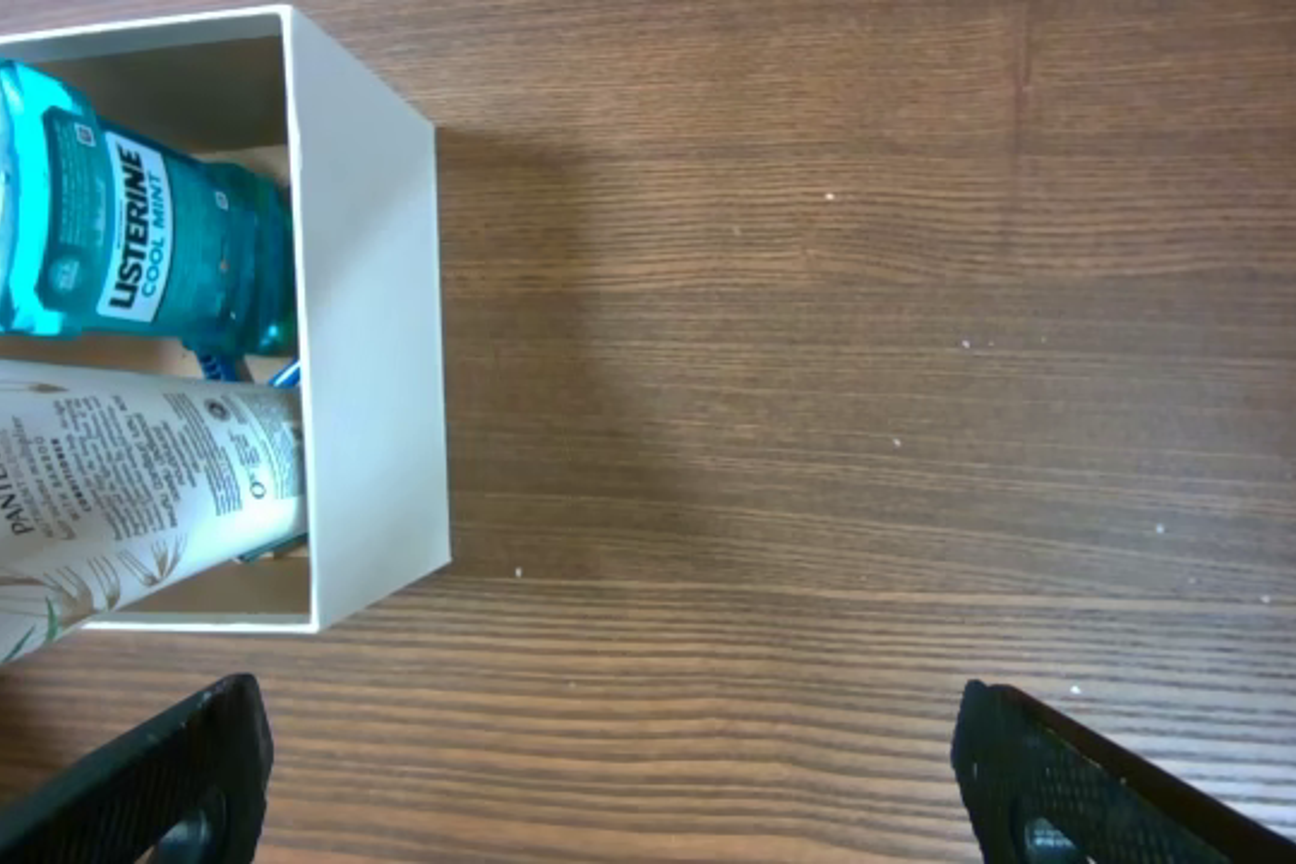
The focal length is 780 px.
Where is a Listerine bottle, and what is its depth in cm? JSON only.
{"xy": [58, 231], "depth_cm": 21.7}
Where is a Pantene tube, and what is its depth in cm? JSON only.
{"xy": [75, 483], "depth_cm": 17.4}
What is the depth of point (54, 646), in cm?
36.6
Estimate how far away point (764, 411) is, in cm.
30.7
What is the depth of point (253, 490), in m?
0.222
